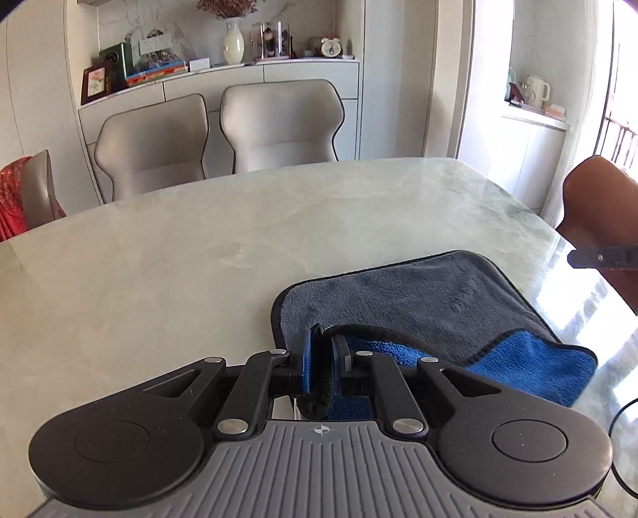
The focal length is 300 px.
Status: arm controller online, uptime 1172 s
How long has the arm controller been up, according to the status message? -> The arm controller has been up for 1172 s.
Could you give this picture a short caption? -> A two-sided cloth lies on a glossy table in front of a black gripper.
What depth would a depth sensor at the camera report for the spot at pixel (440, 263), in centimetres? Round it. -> 35
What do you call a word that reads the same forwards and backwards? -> A palindrome
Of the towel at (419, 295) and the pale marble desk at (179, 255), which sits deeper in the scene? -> pale marble desk
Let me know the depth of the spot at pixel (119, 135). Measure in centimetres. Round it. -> 83
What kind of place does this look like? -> It looks like a dining area in a home, with chairs around a big table and white cabinets behind.
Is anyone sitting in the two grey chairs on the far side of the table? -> No, they're empty.
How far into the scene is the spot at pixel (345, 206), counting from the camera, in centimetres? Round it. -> 46
